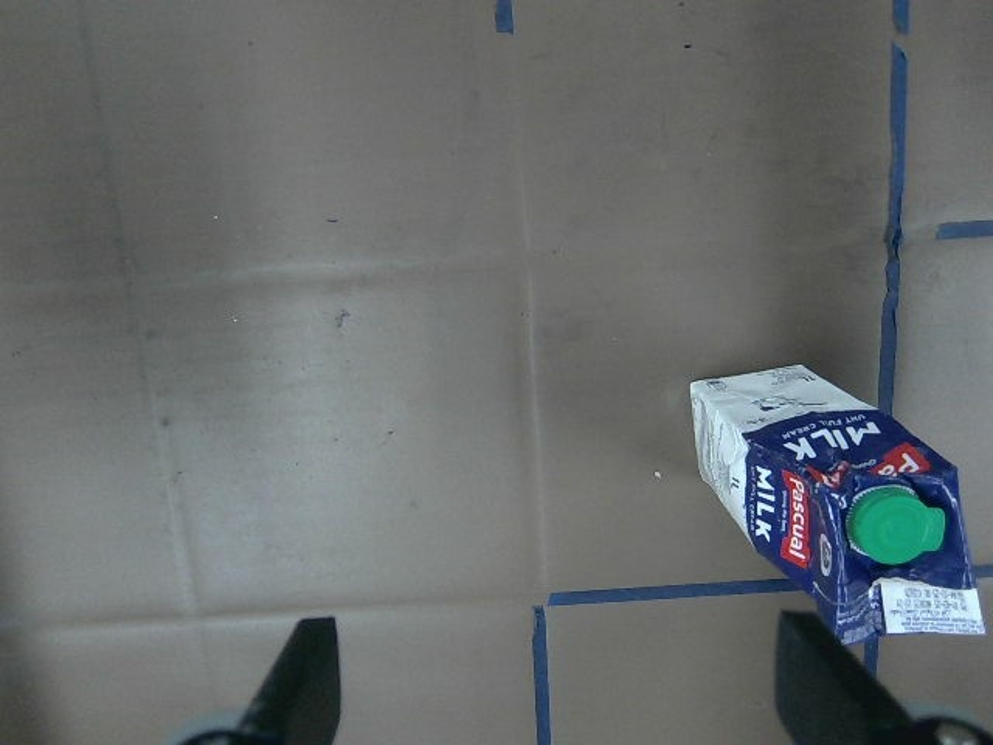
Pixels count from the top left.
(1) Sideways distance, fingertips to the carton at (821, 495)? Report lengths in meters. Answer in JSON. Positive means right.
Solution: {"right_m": 0.122}
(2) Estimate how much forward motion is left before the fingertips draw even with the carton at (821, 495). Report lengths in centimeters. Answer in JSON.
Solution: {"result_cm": 14.4}
